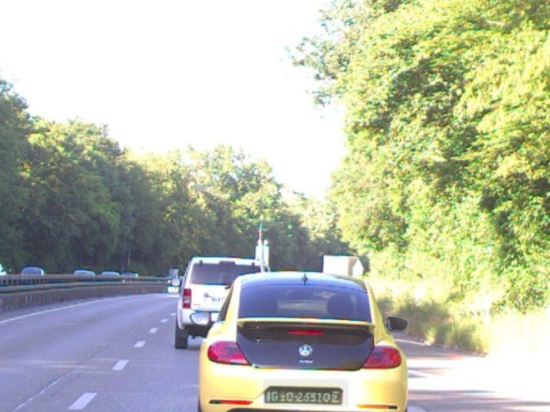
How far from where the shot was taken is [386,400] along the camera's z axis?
73.3ft

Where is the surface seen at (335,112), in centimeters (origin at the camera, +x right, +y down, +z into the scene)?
(163, -251, 7571)

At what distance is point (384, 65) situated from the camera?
2461 inches

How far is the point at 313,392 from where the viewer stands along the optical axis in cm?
2234

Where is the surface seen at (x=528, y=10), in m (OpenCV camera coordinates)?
(4.90, -3.76, 54.65)

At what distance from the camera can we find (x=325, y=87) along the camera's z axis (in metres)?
75.6

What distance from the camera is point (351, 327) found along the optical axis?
22640mm

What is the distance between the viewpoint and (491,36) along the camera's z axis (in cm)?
5585

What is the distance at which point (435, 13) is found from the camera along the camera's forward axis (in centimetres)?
6208

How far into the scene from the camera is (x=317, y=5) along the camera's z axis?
250 ft

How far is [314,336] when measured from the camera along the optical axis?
2255 centimetres

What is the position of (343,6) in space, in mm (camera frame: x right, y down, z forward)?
(1823, -5298, 75716)
